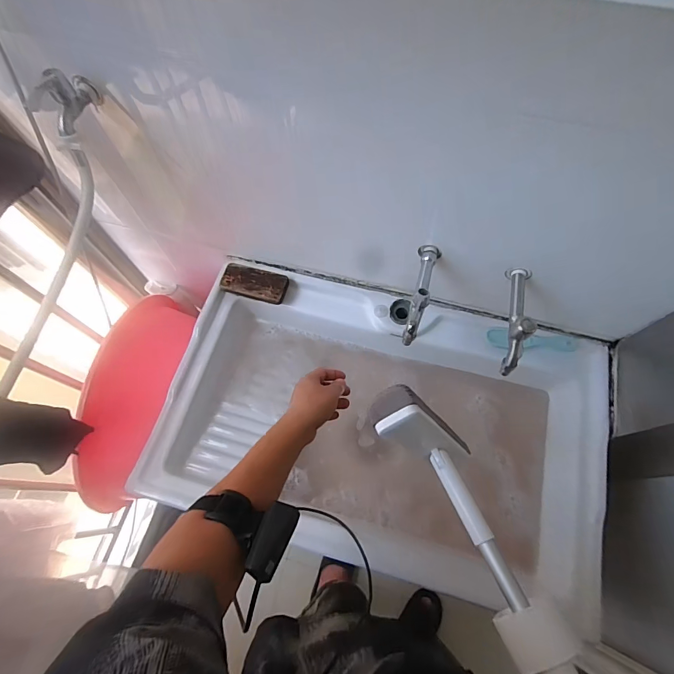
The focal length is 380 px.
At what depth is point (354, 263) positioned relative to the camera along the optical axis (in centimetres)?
81.2

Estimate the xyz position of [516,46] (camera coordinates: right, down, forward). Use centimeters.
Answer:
(28.6, -46.2, 60.4)

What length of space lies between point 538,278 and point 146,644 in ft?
2.701

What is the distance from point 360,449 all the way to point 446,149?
0.624 meters

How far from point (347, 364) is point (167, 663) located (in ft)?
2.202

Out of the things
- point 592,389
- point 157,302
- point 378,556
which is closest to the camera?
point 378,556

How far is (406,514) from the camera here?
731mm

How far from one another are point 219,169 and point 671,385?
39.86 inches

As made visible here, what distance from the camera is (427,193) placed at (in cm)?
77.2

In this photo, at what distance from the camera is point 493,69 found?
25.09 inches

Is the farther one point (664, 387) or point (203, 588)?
point (664, 387)

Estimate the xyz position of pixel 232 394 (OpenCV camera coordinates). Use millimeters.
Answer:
(-226, 124, 819)

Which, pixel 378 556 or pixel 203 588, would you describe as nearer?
pixel 203 588

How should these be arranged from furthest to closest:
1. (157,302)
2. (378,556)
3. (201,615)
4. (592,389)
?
(157,302) → (592,389) → (378,556) → (201,615)

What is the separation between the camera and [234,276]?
807 mm

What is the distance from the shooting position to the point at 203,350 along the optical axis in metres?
0.795

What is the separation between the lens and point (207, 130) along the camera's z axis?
29.57 inches

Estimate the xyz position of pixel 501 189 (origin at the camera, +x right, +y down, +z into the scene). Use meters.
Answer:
(0.317, -0.284, 0.732)

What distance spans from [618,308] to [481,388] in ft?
0.970

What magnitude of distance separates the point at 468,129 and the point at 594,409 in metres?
0.579

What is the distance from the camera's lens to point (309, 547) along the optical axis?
611mm

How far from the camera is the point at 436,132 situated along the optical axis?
2.387ft

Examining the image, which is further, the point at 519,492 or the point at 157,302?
the point at 157,302
